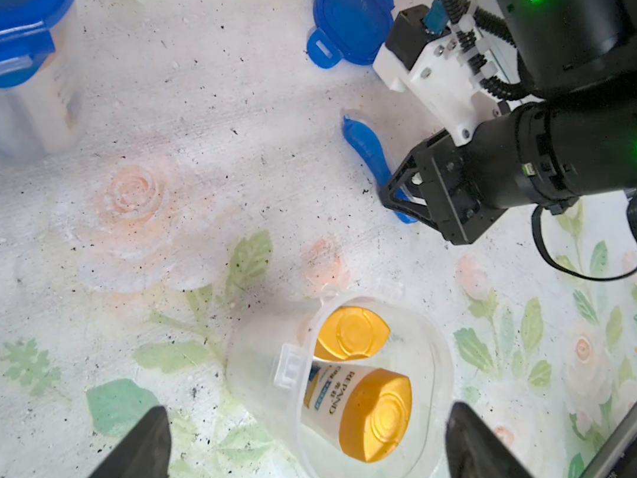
Straight-line range from the fingertips to the blue lid at <351, 5>: 0.374 m.
The approach-axis offset between the TCP and the bottle at <355, 332> is 0.079 m.
The off-center distance of the bottle at <355, 332> from the gripper centerline is 0.019 m to the right.
